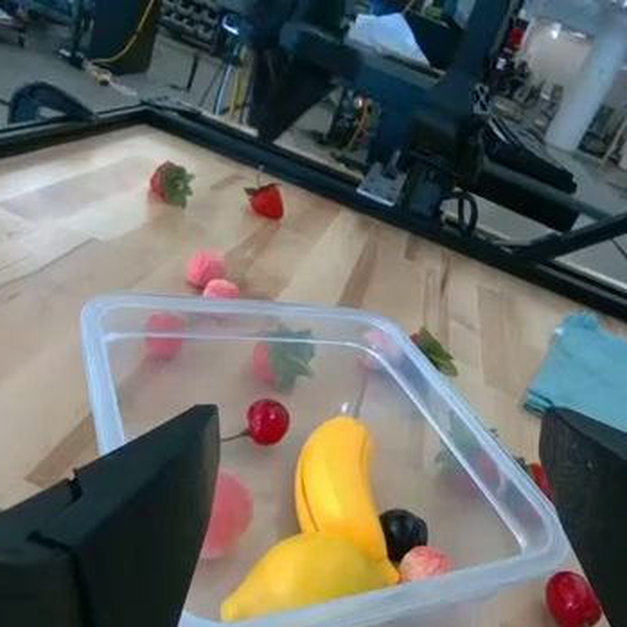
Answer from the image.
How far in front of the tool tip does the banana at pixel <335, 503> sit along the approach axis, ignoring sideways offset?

Approx. 4.3 inches

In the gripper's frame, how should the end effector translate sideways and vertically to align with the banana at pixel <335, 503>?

0.3 inches to the left; 3.8 inches down

